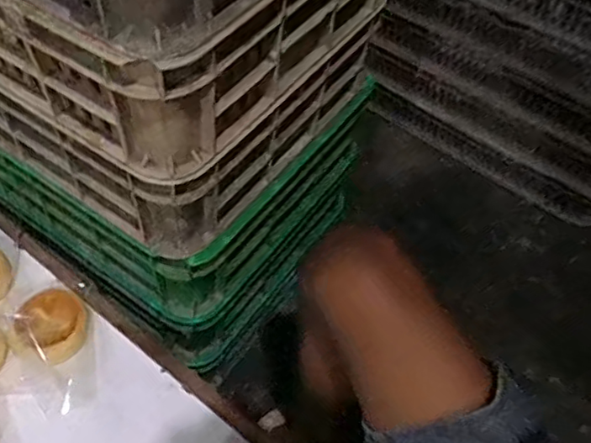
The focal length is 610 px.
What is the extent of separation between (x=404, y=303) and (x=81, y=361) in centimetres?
41.2

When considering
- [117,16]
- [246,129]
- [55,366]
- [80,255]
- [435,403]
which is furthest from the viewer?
[80,255]

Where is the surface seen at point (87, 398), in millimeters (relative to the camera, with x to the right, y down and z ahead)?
(-250, 212, 707)

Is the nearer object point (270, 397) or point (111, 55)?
point (111, 55)

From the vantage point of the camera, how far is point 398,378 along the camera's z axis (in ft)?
1.791

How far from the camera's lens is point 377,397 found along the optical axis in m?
0.555

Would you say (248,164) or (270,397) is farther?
(270,397)

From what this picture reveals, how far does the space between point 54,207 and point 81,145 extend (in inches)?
8.19

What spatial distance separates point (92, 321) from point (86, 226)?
129mm

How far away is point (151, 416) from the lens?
708mm

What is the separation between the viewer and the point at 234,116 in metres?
0.575

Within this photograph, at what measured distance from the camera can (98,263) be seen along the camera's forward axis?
2.556 ft

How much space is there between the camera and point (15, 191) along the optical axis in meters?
0.780

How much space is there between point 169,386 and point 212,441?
8.4 centimetres

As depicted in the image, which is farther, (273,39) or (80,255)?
(80,255)

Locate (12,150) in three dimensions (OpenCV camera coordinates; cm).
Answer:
(-33.8, -8.5, 69.5)

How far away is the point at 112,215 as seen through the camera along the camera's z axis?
66.0cm

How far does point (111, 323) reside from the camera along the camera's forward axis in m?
0.773

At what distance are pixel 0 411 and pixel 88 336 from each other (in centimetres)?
13.1

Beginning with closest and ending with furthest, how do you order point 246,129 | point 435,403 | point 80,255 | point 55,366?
point 435,403 → point 246,129 → point 55,366 → point 80,255

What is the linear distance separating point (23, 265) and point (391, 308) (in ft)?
1.733

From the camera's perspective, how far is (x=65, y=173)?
2.150 feet

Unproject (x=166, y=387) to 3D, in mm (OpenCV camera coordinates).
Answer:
(-158, 203, 727)
